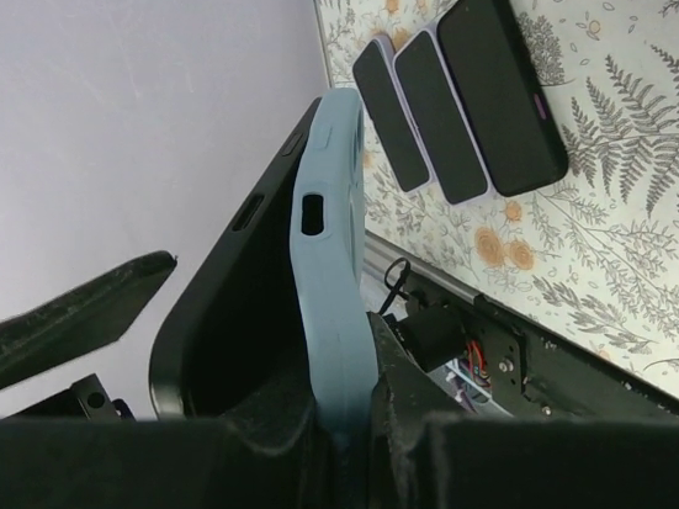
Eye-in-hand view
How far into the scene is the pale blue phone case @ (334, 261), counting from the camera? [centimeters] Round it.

11 cm

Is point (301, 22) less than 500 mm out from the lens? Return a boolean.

false

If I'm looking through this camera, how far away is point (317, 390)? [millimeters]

89 mm

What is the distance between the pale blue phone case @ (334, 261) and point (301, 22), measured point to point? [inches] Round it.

26 in

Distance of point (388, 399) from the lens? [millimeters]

84 mm

